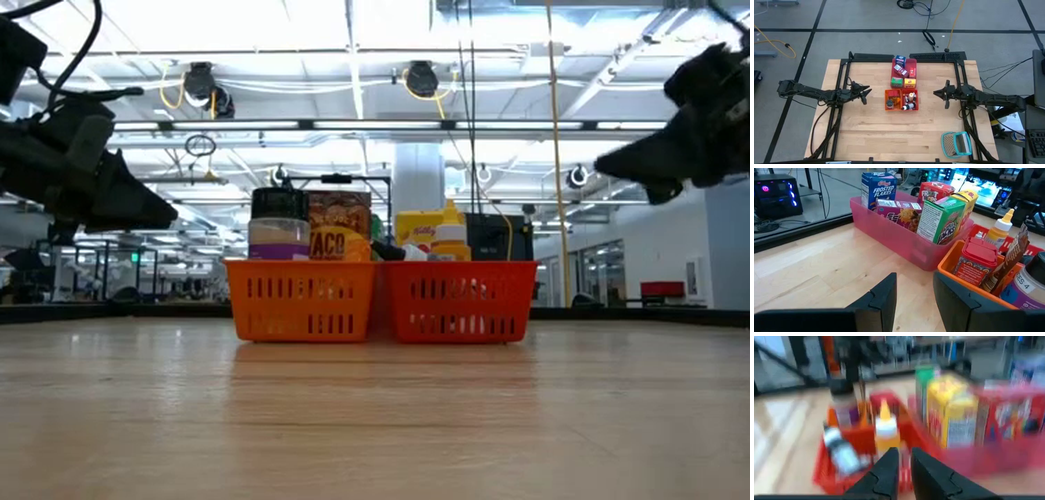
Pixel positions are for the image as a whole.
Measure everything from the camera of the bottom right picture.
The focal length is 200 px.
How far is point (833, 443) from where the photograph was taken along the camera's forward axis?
0.893 ft

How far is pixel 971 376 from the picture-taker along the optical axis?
0.632m

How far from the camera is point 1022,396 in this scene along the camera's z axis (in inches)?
9.55

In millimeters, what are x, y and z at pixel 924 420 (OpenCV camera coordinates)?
(39, 4, 319)

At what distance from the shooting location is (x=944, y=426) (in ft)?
0.838

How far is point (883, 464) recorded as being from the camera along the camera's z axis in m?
0.081

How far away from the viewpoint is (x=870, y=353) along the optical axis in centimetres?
49.2

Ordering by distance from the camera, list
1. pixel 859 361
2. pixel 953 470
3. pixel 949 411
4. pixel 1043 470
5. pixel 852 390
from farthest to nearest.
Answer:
pixel 859 361
pixel 852 390
pixel 1043 470
pixel 949 411
pixel 953 470

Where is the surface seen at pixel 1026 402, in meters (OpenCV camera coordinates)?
(0.153, -0.018, 0.247)

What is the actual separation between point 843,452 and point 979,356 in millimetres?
4555

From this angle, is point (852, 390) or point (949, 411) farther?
point (852, 390)

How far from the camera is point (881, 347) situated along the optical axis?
1.760 ft

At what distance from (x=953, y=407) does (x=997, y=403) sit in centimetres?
5.4

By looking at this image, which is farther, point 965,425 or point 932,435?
point 932,435

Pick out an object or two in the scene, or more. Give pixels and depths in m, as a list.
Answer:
- yellow-capped bottle (886,429): 0.244 m

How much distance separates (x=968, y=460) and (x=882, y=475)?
0.227 m

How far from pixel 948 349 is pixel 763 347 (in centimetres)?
358.3

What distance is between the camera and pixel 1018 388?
25.3cm
